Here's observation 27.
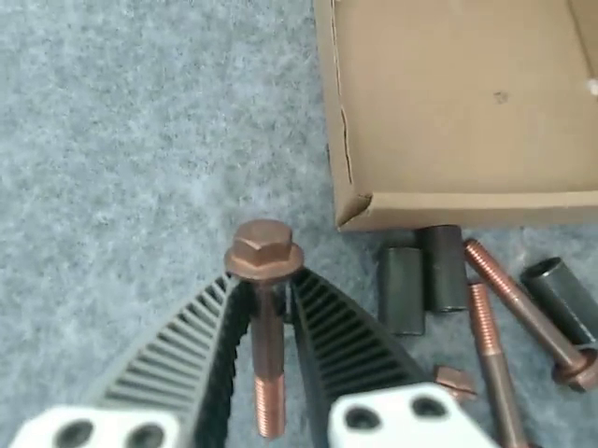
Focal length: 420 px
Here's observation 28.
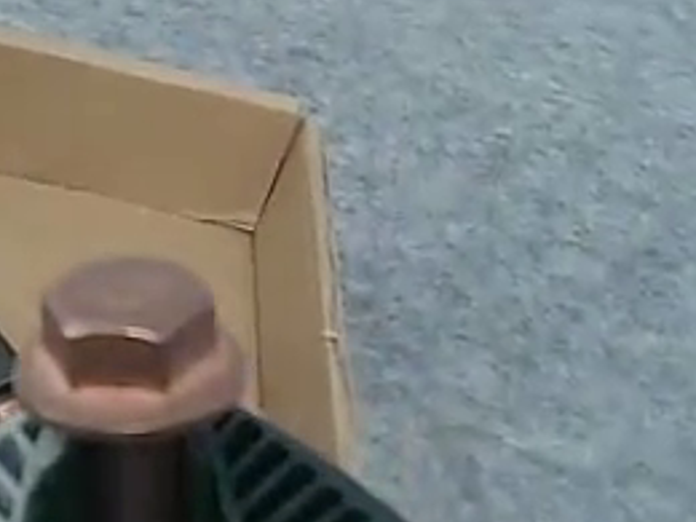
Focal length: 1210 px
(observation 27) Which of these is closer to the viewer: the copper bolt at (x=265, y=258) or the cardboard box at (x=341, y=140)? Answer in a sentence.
Of the cardboard box at (x=341, y=140) and the copper bolt at (x=265, y=258), the one nearer the lens is the copper bolt.
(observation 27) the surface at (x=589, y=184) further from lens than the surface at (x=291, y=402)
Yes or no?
yes
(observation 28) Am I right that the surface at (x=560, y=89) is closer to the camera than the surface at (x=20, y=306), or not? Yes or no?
no
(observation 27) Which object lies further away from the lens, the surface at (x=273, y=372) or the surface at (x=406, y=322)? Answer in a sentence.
Of the surface at (x=273, y=372) and the surface at (x=406, y=322), the more distant from the viewpoint is the surface at (x=406, y=322).
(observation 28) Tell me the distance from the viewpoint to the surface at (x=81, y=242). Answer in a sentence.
The camera depth at the surface at (x=81, y=242) is 300 millimeters.
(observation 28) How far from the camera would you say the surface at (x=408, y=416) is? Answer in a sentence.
The z-distance from the camera to the surface at (x=408, y=416) is 296 millimeters.
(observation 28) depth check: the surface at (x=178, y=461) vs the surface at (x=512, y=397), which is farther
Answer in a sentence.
Between the surface at (x=178, y=461) and the surface at (x=512, y=397), the one lying at greater depth is the surface at (x=512, y=397).
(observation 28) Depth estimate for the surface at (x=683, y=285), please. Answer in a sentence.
Seen from the camera, the surface at (x=683, y=285) lies at a depth of 375 millimeters.
